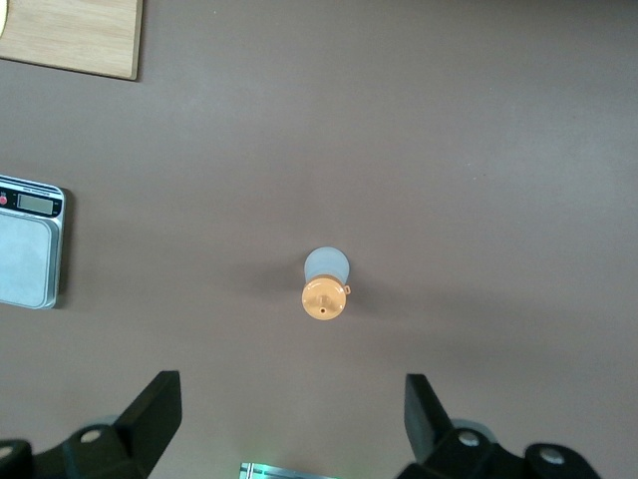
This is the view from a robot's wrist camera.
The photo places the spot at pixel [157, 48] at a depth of 568 millimetres.
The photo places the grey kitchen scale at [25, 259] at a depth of 594 millimetres.
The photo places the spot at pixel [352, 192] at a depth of 595 millimetres.
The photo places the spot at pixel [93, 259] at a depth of 628 millimetres.
